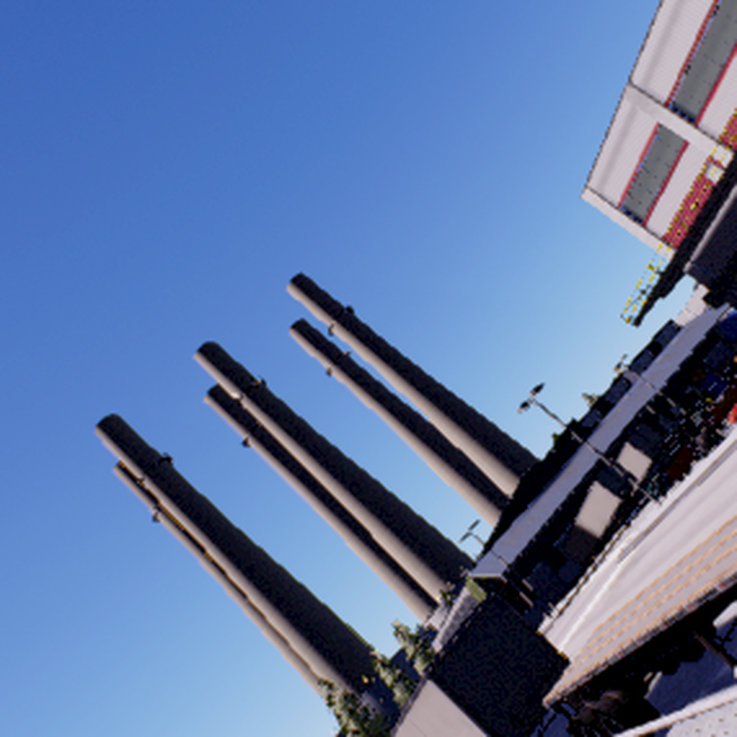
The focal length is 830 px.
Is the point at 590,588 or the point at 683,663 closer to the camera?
the point at 683,663

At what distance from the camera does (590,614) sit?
41.5 meters

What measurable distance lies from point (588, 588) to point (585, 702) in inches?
1744

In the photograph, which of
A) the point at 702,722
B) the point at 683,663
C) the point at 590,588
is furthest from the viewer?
the point at 590,588

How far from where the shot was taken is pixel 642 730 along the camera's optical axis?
4132 millimetres

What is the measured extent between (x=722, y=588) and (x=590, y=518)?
65.4 metres

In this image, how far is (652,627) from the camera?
11.9 meters

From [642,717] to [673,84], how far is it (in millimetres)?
33397

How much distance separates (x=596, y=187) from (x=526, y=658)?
33.5m

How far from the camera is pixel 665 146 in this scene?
4171cm

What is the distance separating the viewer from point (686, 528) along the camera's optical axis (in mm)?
30494

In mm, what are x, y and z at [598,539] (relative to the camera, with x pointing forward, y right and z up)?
(73704, 21204, -15233)

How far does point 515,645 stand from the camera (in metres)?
20.8

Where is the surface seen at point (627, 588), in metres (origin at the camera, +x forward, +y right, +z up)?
(34.64, 11.18, -9.25)

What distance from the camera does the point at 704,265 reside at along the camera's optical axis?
44.8 m

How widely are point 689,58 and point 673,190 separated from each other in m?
7.84

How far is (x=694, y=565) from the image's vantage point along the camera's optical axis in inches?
485

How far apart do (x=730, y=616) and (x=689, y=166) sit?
31.5 metres

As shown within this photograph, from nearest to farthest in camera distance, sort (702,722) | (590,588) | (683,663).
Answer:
(702,722) < (683,663) < (590,588)

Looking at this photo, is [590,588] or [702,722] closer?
[702,722]

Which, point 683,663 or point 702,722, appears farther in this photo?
point 683,663

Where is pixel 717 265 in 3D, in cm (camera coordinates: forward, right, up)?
(4407, 1980, 587)

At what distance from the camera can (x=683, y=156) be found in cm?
4111
